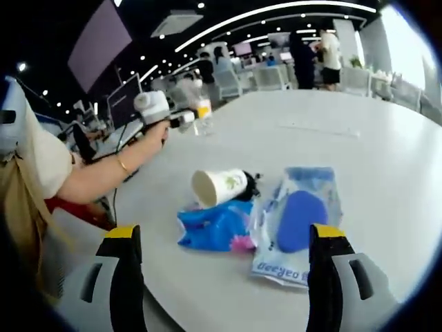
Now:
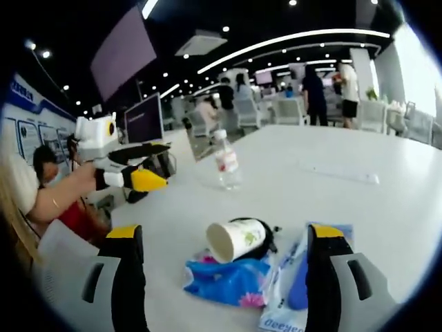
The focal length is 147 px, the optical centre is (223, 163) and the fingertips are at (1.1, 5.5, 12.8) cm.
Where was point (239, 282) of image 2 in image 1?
[226, 225]
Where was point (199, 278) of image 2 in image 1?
[190, 229]
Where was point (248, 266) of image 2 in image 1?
[232, 208]
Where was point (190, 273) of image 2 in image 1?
[182, 225]
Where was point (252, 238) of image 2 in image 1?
[233, 182]
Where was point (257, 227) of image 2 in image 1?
[238, 173]
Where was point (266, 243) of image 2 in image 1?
[249, 189]
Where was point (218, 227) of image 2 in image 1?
[201, 173]
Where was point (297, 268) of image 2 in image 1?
[282, 211]
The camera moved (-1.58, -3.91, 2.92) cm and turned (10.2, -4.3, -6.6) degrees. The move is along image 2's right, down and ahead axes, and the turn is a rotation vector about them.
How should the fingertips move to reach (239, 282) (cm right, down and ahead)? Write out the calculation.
Same point in image 1: (226, 225)
Lens distortion: too large to triangulate
Depth ≈ 15.1 cm
Right of the camera ≈ 2.1 cm
Down from the camera ≈ 16.3 cm
From the fingertips = (right, down, depth) - fingertips = (2.1, 16.3, 15.1) - (1.1, 5.5, 12.8) = (1.0, 10.8, 2.3) cm
Between the fingers? no
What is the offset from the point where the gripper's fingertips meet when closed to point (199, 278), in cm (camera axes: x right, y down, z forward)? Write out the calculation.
Same point in image 1: (190, 229)
Lens distortion: too large to triangulate
Depth ≈ 17.6 cm
Right of the camera ≈ -3.9 cm
Down from the camera ≈ 18.1 cm
From the fingertips = (right, down, depth) - fingertips = (-3.9, 18.1, 17.6) - (1.1, 5.5, 12.8) = (-5.0, 12.6, 4.8) cm
Between the fingers? no
